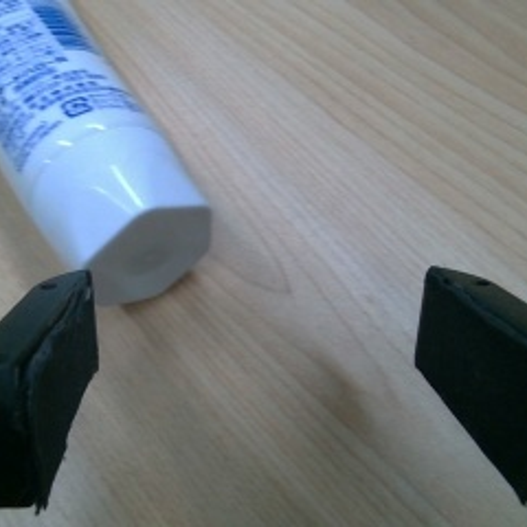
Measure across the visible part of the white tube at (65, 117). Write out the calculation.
Physical size: about 3.5 cm
Endpoints: (1, 161), (119, 81)
Size in pixels = sqrt((119 - 1)^2 + (161 - 81)^2) = 143 px
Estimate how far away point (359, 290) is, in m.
0.134
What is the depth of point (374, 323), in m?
0.131
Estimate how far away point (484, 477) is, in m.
0.115
